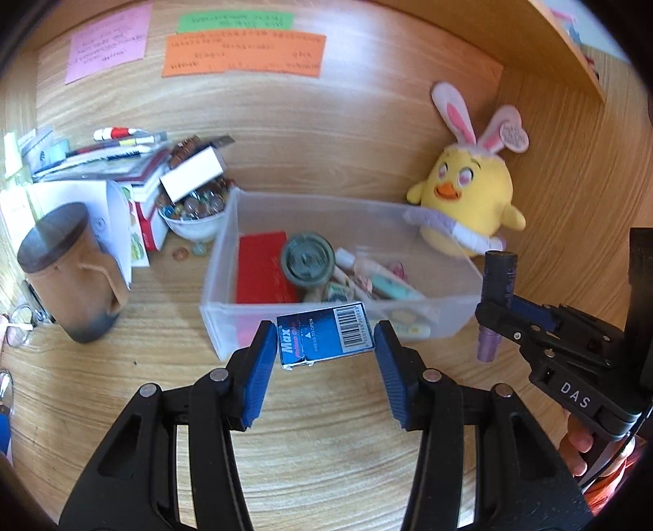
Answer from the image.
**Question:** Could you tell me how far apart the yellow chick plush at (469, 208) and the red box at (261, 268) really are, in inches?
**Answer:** 10.7 inches

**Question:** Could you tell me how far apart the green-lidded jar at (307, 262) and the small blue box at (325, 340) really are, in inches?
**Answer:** 2.9 inches

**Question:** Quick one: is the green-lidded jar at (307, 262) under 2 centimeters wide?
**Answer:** No

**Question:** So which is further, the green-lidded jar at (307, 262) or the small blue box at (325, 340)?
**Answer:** The green-lidded jar

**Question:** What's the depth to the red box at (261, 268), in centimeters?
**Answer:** 23.6 centimeters

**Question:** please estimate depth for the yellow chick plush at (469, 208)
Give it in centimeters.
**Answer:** 29.1 centimeters

